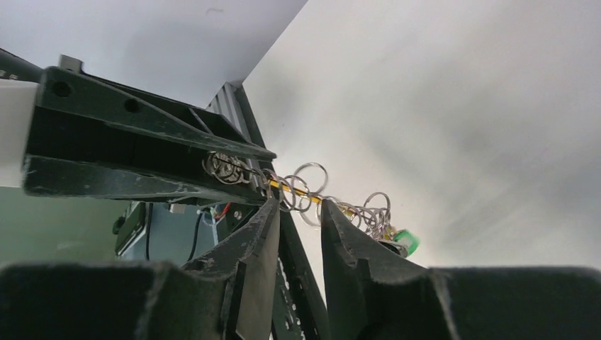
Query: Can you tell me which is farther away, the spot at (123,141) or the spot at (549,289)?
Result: spot at (123,141)
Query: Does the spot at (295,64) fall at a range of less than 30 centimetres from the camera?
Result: no
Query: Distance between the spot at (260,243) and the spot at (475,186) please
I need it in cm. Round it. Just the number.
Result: 25
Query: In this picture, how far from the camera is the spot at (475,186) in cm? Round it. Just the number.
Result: 27
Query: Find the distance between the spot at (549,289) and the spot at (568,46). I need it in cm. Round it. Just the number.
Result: 33
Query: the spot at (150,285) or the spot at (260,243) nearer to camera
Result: spot at (150,285)
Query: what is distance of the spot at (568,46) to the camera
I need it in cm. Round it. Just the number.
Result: 26
